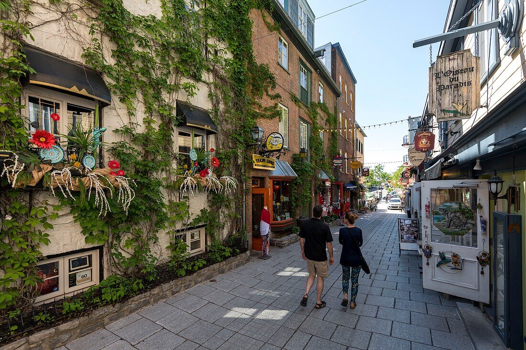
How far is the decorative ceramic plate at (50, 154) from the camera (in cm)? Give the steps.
Edge pixels: (38, 154), (64, 154)
Real span ≈ 38.7 cm
Span in the image = 64 - 38 = 26 px
Focal length ≈ 240 px
Depth = focal length · real span / span in the image = 240 · 38.7 / 26 = 357.2 cm
